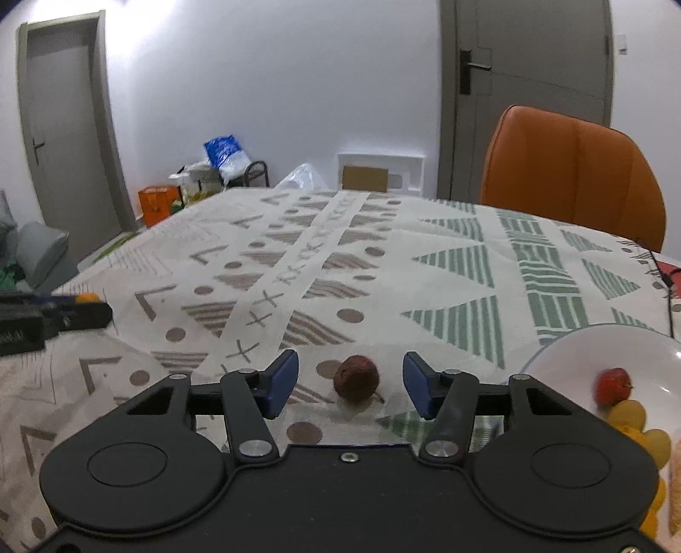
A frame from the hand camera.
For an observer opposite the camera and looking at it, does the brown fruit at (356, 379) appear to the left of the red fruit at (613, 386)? no
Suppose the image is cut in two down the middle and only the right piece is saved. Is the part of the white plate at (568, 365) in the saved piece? yes
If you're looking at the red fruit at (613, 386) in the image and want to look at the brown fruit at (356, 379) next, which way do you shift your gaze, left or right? left
